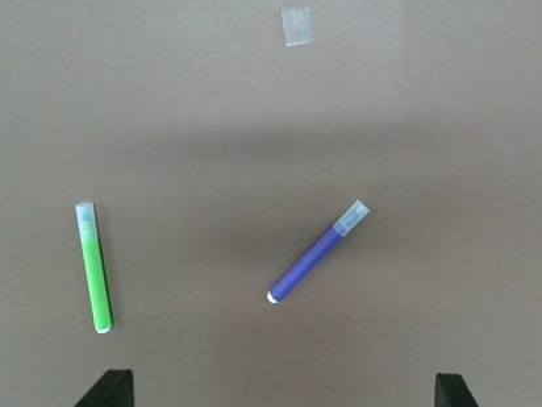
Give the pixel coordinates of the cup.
not in this picture
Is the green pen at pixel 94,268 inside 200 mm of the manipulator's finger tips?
no
